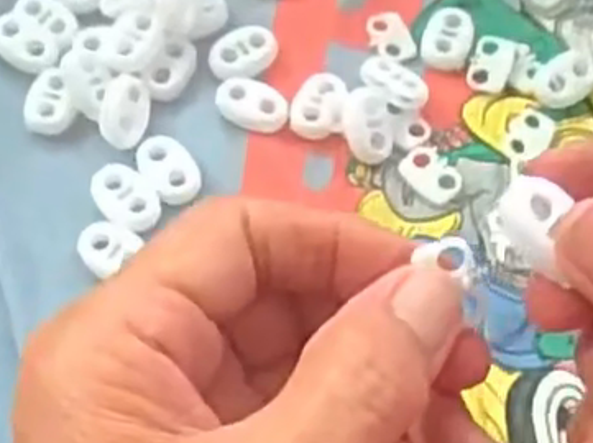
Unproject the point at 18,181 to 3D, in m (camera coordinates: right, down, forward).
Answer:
(-0.080, -0.012, 0.295)

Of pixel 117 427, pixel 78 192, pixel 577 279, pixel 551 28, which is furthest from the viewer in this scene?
pixel 551 28

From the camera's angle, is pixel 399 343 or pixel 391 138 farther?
pixel 391 138

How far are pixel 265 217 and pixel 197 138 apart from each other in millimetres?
112

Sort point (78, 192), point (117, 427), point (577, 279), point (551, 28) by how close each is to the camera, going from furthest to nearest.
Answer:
point (551, 28)
point (78, 192)
point (577, 279)
point (117, 427)

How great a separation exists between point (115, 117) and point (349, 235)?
0.394 feet

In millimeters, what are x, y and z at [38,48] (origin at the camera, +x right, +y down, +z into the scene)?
(-79, -53, 313)

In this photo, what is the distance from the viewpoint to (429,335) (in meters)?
0.194

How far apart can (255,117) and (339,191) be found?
0.111 ft

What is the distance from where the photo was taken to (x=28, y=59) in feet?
1.022

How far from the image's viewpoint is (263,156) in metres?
0.306

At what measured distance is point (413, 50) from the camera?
1.074 feet

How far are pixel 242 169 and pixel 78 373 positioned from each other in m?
0.136

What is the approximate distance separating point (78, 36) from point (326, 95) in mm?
79

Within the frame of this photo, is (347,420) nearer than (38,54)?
Yes

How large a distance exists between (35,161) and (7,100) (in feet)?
0.074

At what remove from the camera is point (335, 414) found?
0.172 meters

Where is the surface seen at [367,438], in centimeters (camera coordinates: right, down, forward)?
(1.2, 3.7, 17.2)

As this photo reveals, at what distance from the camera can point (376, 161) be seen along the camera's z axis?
0.306 meters

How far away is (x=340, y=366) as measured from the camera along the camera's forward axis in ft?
0.585

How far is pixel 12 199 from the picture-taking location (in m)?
0.292

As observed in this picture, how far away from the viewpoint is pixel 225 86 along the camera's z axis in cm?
31.2

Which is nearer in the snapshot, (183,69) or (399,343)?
(399,343)
